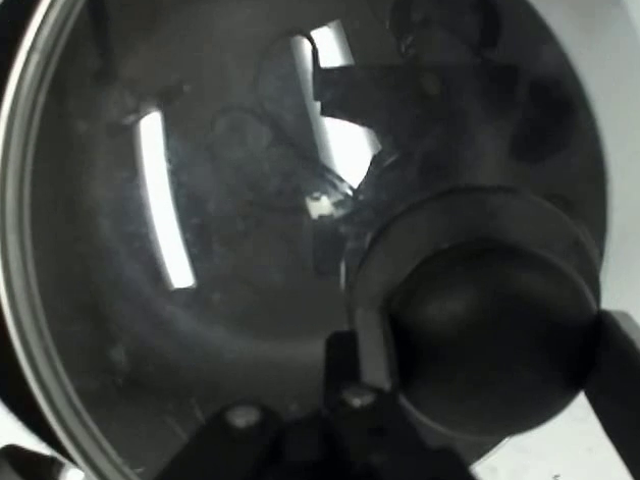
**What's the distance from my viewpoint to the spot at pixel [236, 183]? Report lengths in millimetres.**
About 234 millimetres.

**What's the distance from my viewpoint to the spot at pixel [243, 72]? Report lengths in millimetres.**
About 230 millimetres.

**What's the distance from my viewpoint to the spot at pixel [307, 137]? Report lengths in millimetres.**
About 232 millimetres.

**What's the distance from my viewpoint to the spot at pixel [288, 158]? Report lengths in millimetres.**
About 233 millimetres.

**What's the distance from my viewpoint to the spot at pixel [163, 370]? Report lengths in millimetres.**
About 239 millimetres.

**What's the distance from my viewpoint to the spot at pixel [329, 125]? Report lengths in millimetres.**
About 231 millimetres.

